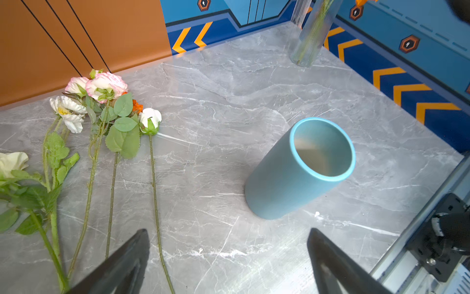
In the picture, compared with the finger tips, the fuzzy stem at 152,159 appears higher.
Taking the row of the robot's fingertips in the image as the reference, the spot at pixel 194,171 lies above it.
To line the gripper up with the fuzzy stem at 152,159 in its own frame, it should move 16.4 cm to the left and 10.3 cm down.
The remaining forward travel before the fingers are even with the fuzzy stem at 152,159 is 24.9 cm.
